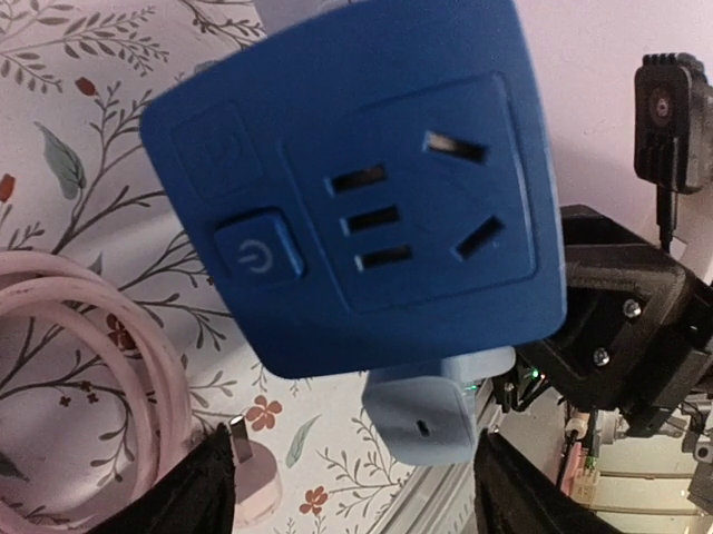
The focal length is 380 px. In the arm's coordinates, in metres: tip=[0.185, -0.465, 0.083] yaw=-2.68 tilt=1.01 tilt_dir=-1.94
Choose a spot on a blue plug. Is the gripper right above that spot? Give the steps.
Blue plug: at (368, 189)
Where the gripper would land: (214, 407)
Gap right in the image: about -0.036 m (measured parallel to the ground, though from here the point appears right of the landing spot)
Gap up in the image: about 0.055 m
Image right, in the arm's axes = (cos(yaw), sin(yaw)) = (cos(-2.68), sin(-2.68)) = (-0.895, -0.445)
Image up, in the arm's axes = (-sin(yaw), cos(yaw)) = (0.445, -0.895)
Move = gap right * image right + gap up * image up = -0.036 * (-0.895, -0.445) + 0.055 * (0.445, -0.895) = (0.057, -0.033) m
New position = tip + move = (0.185, -0.465) + (0.057, -0.033) = (0.242, -0.498) m
Distance to move = sqrt(0.057^2 + (-0.033)^2) = 0.066 m
Lined up (within 0.02 m)? 0.066 >= 0.02, so no
